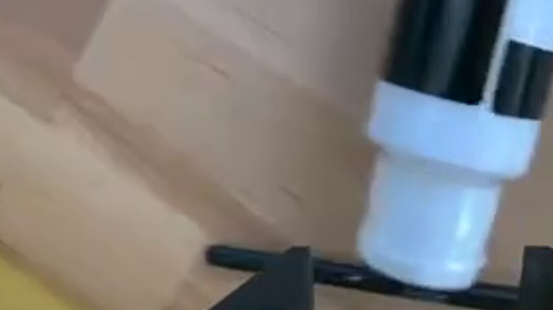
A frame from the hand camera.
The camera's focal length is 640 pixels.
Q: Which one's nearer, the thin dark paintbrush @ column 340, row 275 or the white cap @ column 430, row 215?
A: The white cap.
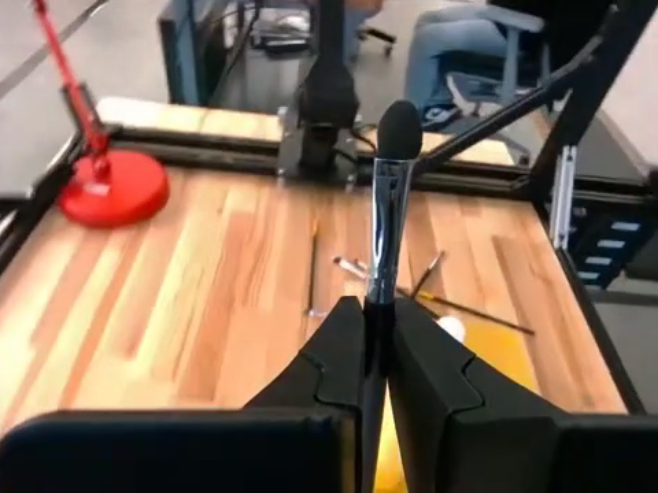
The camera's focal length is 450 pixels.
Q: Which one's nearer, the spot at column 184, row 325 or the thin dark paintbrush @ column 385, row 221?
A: The thin dark paintbrush @ column 385, row 221.
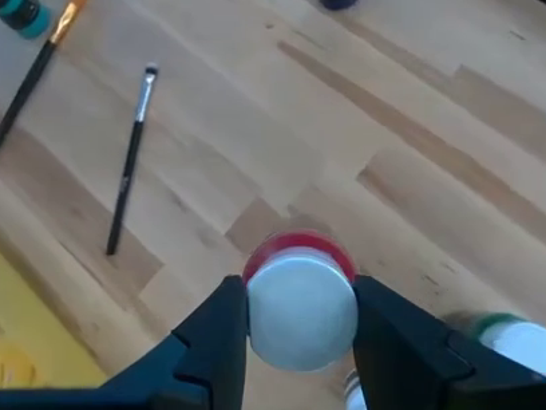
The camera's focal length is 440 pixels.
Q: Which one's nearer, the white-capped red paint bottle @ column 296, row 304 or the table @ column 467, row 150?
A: The white-capped red paint bottle.
